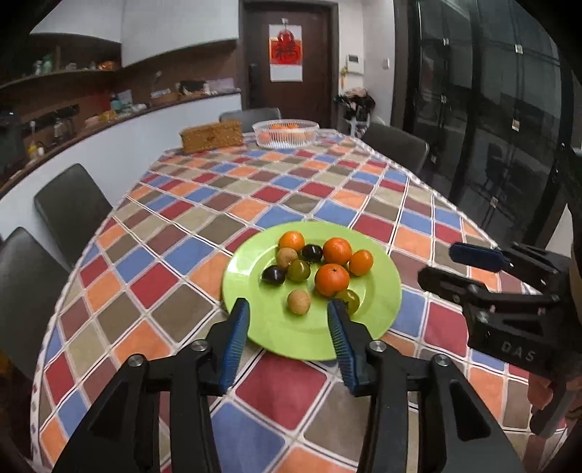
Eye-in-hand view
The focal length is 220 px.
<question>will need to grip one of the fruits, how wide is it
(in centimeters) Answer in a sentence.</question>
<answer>From the image, the width of one of the fruits is estimated at 4.1 centimeters.</answer>
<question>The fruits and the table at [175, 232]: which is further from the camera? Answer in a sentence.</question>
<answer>Measured from the camera, the farther of the fruits and the table is the table.</answer>
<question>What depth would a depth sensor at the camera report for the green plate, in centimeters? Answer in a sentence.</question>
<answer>The green plate appears at a camera distance of 27.0 centimeters.</answer>
